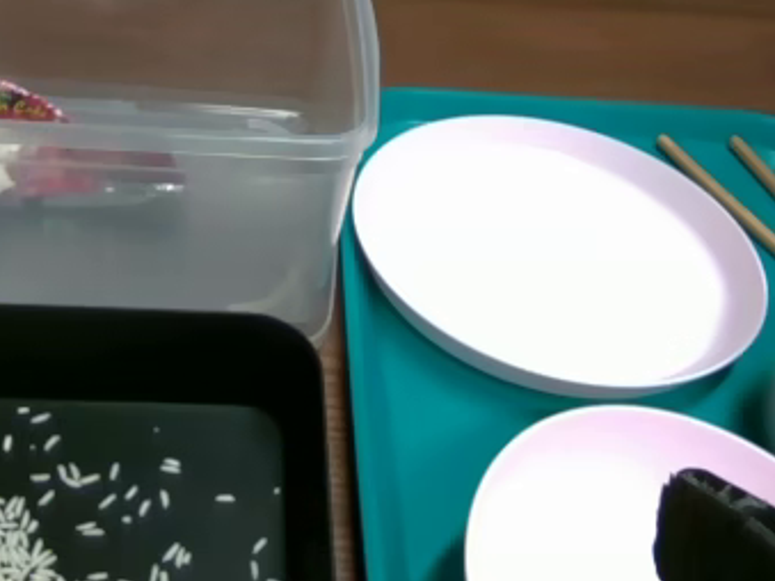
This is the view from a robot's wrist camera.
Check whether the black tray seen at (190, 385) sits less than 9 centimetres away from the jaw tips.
no

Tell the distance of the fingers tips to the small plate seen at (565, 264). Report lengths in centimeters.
28.3 centimetres.

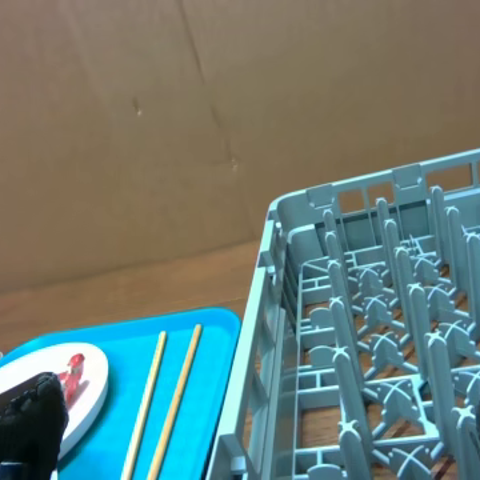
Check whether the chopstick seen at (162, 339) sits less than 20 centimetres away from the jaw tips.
no

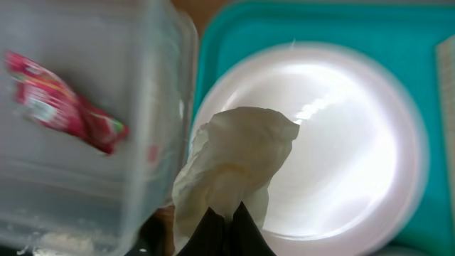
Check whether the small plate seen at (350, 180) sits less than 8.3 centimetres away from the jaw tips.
no

